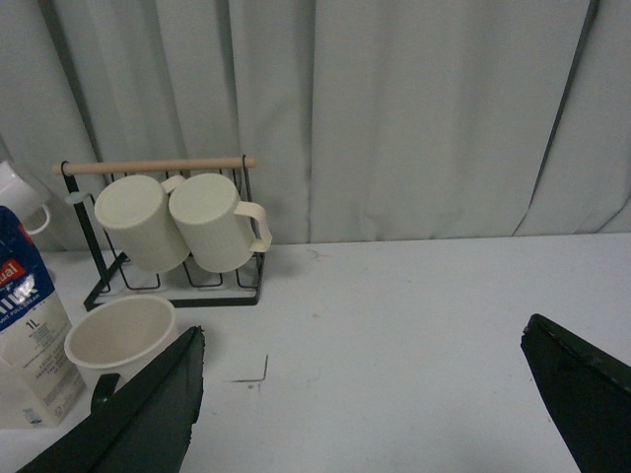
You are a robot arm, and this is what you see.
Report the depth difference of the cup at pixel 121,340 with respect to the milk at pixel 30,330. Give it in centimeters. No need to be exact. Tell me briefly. by 8 centimeters
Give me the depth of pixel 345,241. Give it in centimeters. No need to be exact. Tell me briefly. About 62 centimeters.
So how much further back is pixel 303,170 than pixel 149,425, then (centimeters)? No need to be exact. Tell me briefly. 47 centimeters more distance.
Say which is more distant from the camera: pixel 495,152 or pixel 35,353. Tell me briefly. Farther: pixel 495,152
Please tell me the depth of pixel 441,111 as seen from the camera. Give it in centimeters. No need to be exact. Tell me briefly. Close to 49 centimeters.
